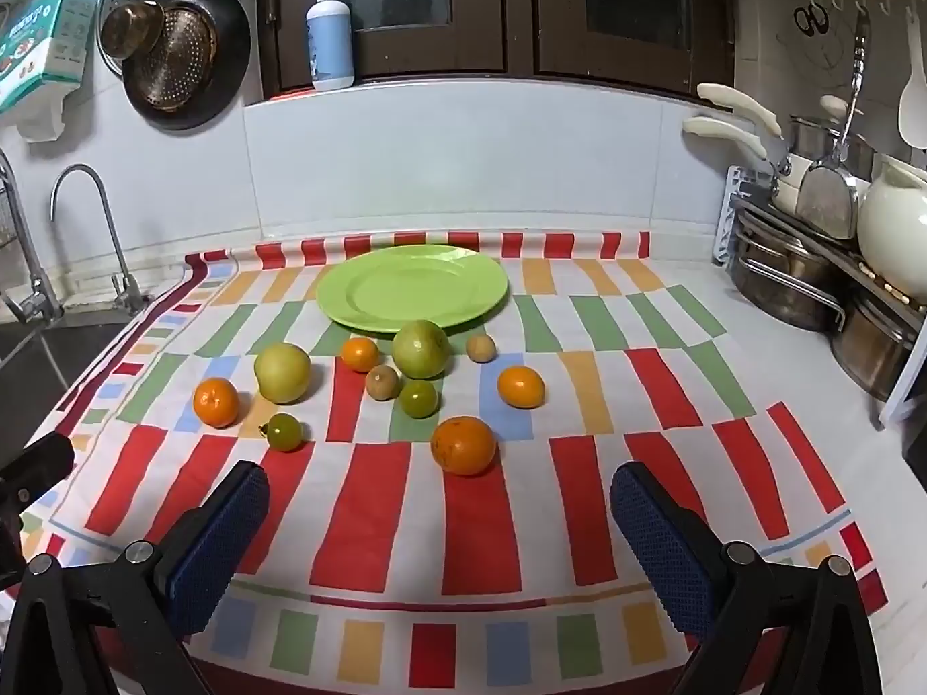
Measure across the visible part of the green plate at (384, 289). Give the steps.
True span ~ 21.7 cm
Edge pixels: (317, 296), (507, 279)
Span in the image = sqrt((507 - 317)**2 + (296 - 279)**2) = 191 px
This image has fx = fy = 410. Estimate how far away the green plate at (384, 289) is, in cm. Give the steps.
Depth = focal length * true span / span in the image = 410 * 21.7 / 191 = 46.6 cm
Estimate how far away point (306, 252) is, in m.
0.565
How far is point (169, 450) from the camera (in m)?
0.278
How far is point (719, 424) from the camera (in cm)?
28.0
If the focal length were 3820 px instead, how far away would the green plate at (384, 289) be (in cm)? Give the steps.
Depth = focal length * true span / span in the image = 3820 * 21.7 / 191 = 434.0 cm
